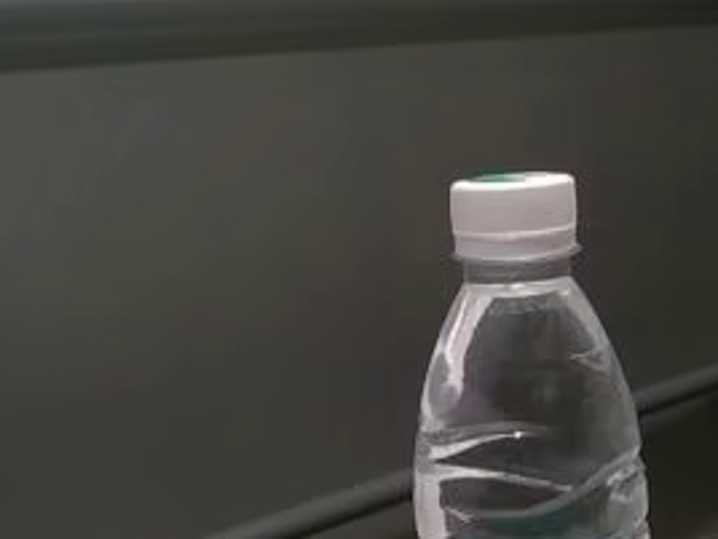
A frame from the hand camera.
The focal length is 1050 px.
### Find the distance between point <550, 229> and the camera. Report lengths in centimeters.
26.5 centimeters

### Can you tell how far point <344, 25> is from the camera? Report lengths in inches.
28.3 inches

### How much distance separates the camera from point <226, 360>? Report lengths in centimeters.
88.3 centimeters

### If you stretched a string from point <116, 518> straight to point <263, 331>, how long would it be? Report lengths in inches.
7.6 inches

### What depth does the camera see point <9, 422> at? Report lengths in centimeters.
80.5 centimeters

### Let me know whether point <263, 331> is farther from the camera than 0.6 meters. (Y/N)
Y

